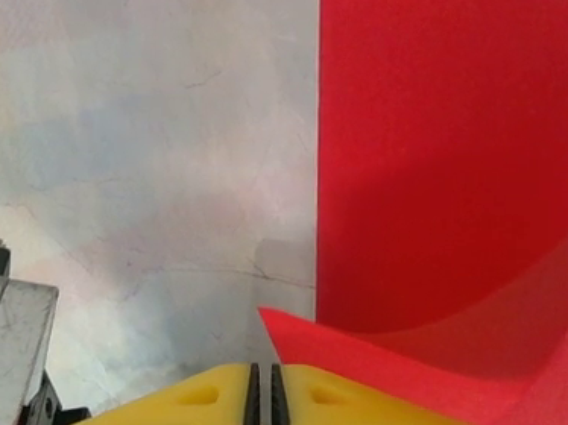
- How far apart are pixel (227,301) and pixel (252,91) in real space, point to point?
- 6.8cm.
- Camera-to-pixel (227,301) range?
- 17.9cm.
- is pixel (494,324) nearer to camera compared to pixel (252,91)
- Yes.
